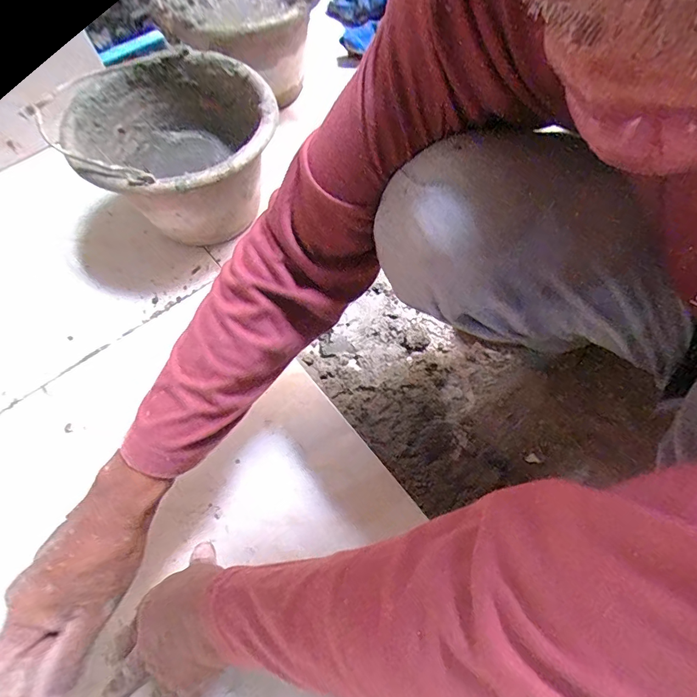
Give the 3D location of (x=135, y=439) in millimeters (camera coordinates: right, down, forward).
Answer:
(-162, 70, 323)

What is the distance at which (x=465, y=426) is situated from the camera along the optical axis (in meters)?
0.54

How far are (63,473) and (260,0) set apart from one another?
70.1 cm

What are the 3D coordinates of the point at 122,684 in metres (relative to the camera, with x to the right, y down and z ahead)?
(-0.202, 0.299, 0.377)

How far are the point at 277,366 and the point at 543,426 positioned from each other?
363 millimetres

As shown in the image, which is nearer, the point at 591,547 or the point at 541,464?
the point at 591,547

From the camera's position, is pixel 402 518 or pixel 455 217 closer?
pixel 455 217

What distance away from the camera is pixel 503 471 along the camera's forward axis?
1.686 ft

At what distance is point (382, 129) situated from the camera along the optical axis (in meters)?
0.24

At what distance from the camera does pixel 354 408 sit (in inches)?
21.37

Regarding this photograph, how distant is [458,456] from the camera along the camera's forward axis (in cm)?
51.8

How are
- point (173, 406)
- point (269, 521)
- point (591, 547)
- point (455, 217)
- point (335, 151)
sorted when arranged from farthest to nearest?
point (269, 521) → point (173, 406) → point (335, 151) → point (455, 217) → point (591, 547)

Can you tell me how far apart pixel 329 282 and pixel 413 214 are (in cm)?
10.2

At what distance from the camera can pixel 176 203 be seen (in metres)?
0.50

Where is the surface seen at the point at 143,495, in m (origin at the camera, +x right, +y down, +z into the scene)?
(-0.154, 0.111, 0.318)

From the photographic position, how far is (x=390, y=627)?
0.594ft

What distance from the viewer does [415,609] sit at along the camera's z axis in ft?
0.59

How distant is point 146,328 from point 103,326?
5.3cm

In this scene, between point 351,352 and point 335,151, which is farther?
point 351,352

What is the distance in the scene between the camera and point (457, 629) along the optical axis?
16.3cm

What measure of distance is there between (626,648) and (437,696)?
7.8 cm

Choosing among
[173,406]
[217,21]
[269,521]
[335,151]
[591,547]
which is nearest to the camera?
[591,547]

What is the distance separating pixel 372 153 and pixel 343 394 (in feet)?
1.16
